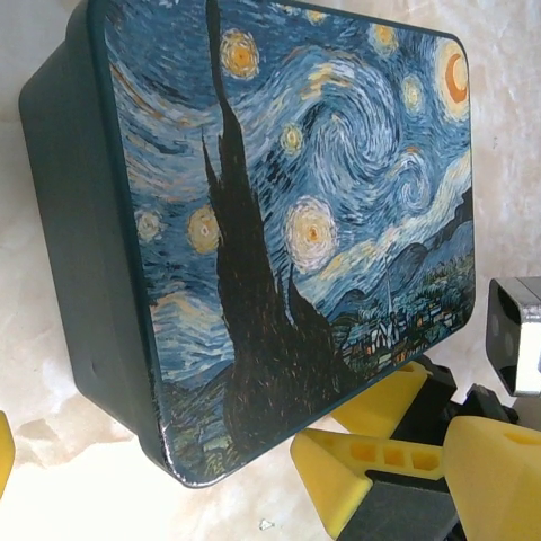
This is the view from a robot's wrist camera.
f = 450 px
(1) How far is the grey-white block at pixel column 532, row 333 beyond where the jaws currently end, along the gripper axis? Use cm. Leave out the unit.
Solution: 7.6
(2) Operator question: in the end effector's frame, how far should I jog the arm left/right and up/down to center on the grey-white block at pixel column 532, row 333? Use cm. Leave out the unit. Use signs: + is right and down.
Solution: [11.9, 2.4]
